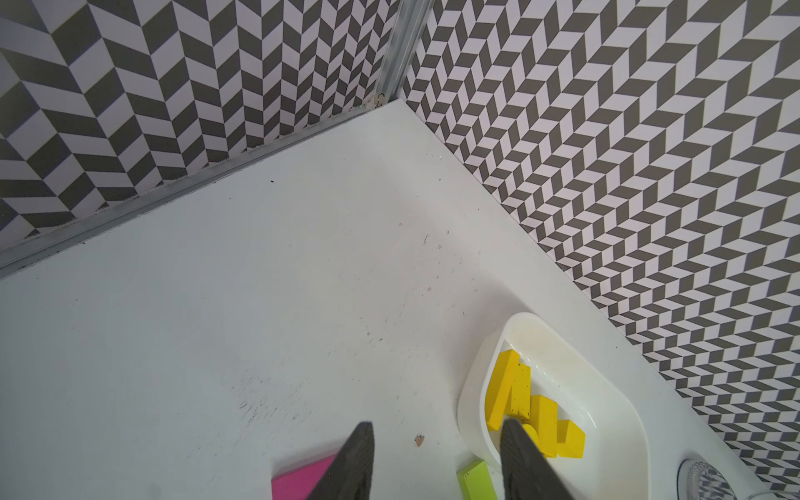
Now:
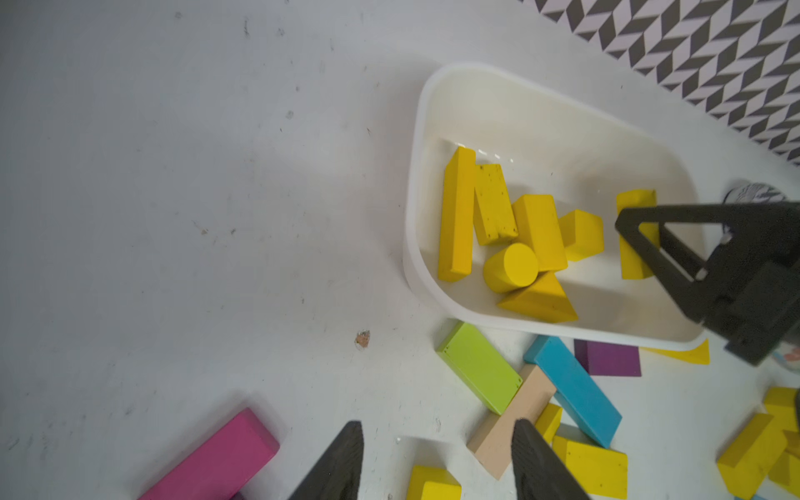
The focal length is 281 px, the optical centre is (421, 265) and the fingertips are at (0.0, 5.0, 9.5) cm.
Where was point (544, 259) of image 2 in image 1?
[542, 444]
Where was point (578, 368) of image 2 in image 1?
out of view
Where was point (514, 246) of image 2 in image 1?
[526, 425]
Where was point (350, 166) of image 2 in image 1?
[448, 329]
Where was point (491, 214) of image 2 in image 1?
[517, 396]
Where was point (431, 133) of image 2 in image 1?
[503, 337]
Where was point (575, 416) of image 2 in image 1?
out of view
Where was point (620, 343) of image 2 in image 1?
out of view
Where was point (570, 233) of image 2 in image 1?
[563, 434]
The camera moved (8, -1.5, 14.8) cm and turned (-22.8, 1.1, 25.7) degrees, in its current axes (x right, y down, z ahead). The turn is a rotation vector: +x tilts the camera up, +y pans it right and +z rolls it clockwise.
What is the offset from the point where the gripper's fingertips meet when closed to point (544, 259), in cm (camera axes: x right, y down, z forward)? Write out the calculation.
Match in image 1: (542, 444)
Lens distortion: small, but non-square pixels can throw off triangulation
Depth ≈ 22.2 cm
Right of the camera = (x − centre x) × depth ÷ focal length = (544 − 421) × 22.2 ÷ 281 = 9.7 cm
Down from the camera = (y − centre y) × depth ÷ focal length = (259 − 265) × 22.2 ÷ 281 = -0.5 cm
Offset = (right, down, depth) − fingertips = (9.7, -0.5, 22.2) − (0.0, 5.0, 9.5) = (9.7, -5.5, 12.7) cm
Is that point where the fingertips would close? no
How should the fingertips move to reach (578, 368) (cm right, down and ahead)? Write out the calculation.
Match in image 1: out of view, so can't triangulate
Depth ≈ 23.1 cm
Right of the camera ≈ 12.8 cm
Down from the camera ≈ 7.8 cm
Offset = (right, down, depth) − fingertips = (12.8, 7.8, 23.1) − (0.0, 5.0, 9.5) = (12.8, 2.8, 13.6) cm
Is that point where the fingertips would close? no
